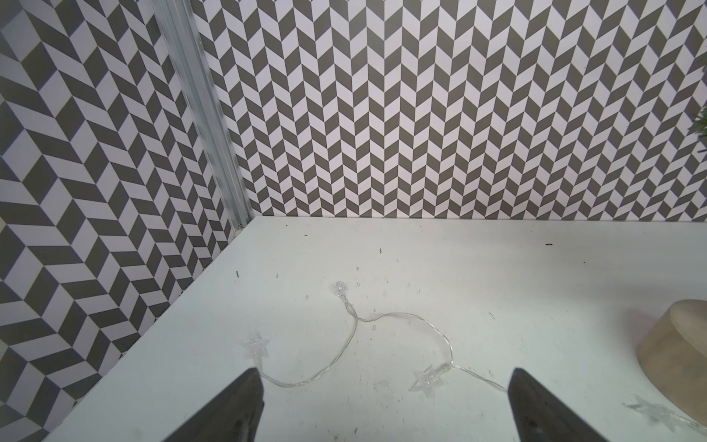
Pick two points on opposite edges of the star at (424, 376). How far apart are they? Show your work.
Actual span ≈ 2.7 cm
Edges: (413, 373), (443, 383)
Span in pixels = √((443 − 413)² + (383 − 373)²) = 32 px
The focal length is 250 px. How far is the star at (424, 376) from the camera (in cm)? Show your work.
Distance = focal length × actual span ÷ span in pixels = 250 × 2.7 ÷ 32 = 21.1 cm
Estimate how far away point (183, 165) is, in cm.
38.5
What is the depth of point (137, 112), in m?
0.31
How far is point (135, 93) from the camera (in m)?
0.31
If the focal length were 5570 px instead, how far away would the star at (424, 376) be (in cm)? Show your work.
Distance = focal length × actual span ÷ span in pixels = 5570 × 2.7 ÷ 32 = 470.0 cm
